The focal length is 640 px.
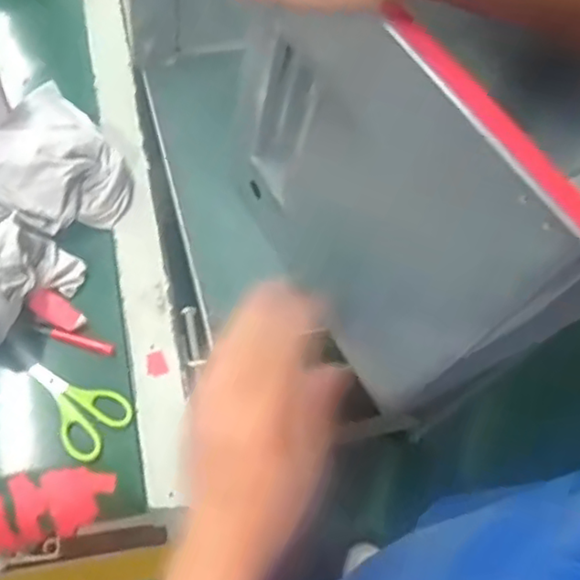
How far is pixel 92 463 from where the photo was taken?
52.6 cm

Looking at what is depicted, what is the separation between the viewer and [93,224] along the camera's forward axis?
625 mm

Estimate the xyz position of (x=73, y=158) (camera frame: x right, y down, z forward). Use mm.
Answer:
(-220, -133, 605)

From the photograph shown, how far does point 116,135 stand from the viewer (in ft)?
2.170

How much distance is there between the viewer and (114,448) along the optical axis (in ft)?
1.751

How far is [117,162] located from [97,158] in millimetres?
27

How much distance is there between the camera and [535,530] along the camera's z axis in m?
0.304

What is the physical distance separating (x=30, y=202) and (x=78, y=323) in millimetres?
132

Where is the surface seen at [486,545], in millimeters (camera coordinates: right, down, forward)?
(91, 122, 338)

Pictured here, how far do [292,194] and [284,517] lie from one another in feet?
1.028

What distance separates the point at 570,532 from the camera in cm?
27.4

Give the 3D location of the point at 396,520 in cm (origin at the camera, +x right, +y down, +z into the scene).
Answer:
(17.4, 40.2, 120.5)

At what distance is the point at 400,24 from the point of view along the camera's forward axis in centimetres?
36.9

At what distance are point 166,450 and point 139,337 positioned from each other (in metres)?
0.105

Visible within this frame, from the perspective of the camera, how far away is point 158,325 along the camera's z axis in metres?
0.583

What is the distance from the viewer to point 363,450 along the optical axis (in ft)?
3.789
